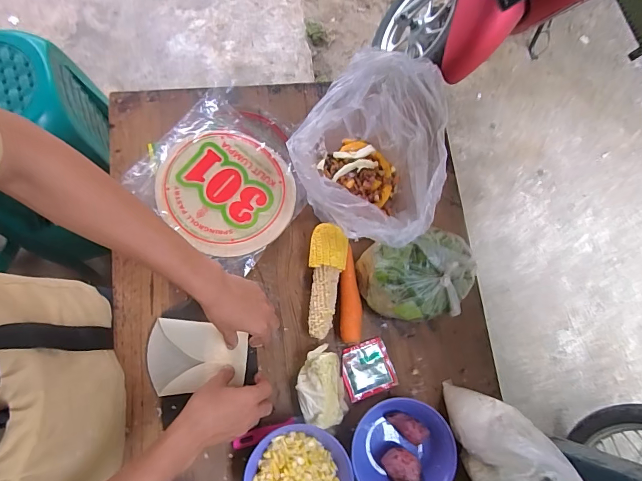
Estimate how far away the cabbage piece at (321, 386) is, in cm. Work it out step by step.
Edge pixels: (314, 348), (329, 429)
Physical span ~ 12.0 cm
Span in the image = sqrt((329 - 314)**2 + (429 - 348)**2) = 82 px
Focal length ~ 380 px
Distance from the camera = focal length * physical span / span in the image = 380 * 12.0 / 82 = 55.6 cm
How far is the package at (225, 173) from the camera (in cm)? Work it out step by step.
Edge pixels: (171, 128), (289, 224)
Physical span ~ 25.2 cm
Span in the image = sqrt((289 - 171)**2 + (224 - 128)**2) = 152 px
Distance from the camera = focal length * physical span / span in the image = 380 * 25.2 / 152 = 63.0 cm
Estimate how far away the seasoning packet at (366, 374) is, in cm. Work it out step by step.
Edge pixels: (357, 344), (376, 394)
Physical span ~ 8.3 cm
Span in the image = sqrt((376 - 357)**2 + (394 - 344)**2) = 53 px
Distance from the camera = focal length * physical span / span in the image = 380 * 8.3 / 53 = 59.5 cm
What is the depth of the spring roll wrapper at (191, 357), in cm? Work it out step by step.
Edge pixels: (146, 357), (247, 357)
Physical span ~ 15.2 cm
Span in the image = 247 - 146 = 101 px
Distance from the camera = focal length * physical span / span in the image = 380 * 15.2 / 101 = 57.2 cm
